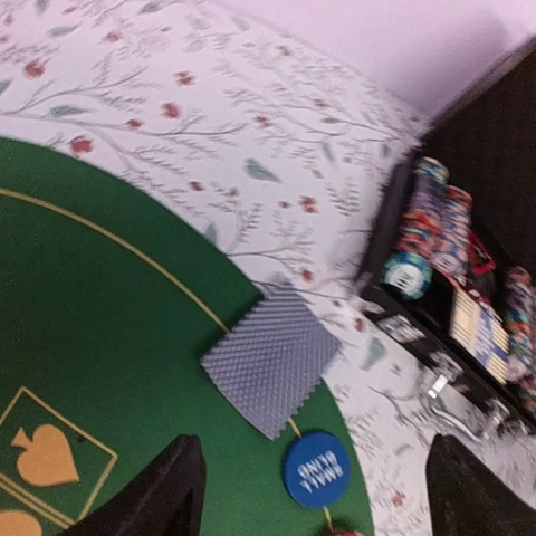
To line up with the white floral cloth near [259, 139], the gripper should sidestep left.
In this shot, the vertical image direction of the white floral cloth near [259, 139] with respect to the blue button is up.
